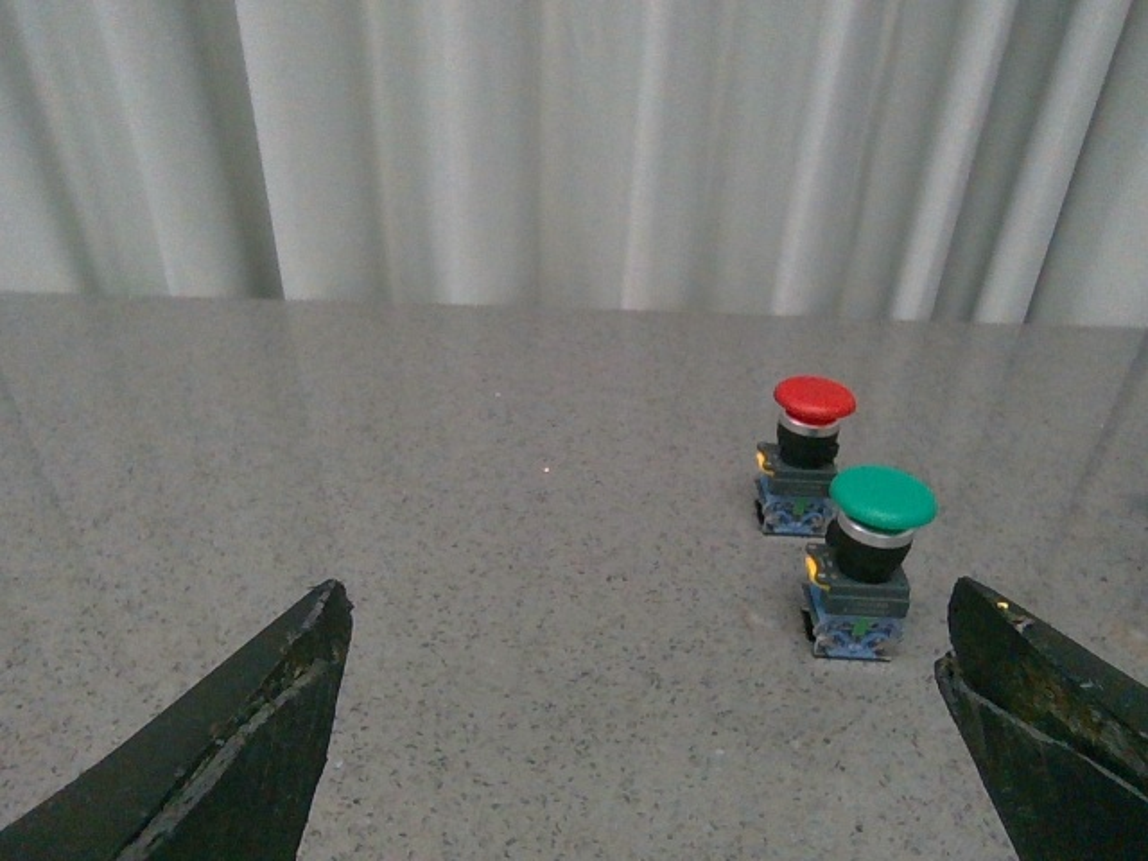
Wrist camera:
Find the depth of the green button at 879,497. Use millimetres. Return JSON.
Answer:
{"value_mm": 264}
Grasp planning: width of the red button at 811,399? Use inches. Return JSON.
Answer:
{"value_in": 1.4}
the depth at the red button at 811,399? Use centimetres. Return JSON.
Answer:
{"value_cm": 33.6}
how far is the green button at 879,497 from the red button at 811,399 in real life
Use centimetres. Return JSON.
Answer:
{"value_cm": 8.3}
